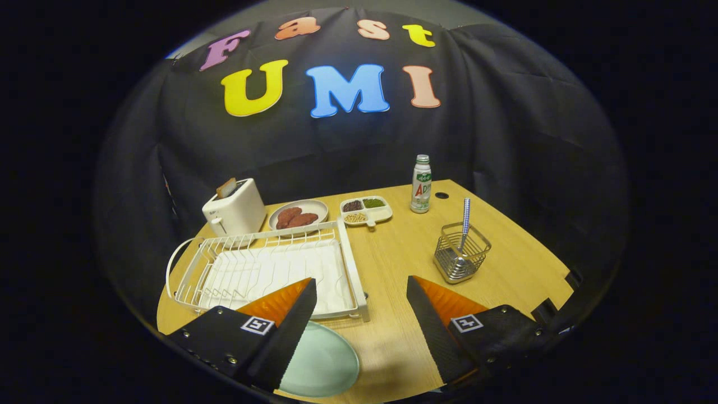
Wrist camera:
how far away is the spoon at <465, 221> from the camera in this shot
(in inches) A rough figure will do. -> 12 in
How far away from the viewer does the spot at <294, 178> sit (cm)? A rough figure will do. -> 76 cm
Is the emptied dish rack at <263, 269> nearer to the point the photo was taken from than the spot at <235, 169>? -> yes
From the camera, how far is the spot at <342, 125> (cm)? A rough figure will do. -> 72 cm
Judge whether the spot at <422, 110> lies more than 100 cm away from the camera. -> no
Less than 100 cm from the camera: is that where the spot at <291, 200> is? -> yes
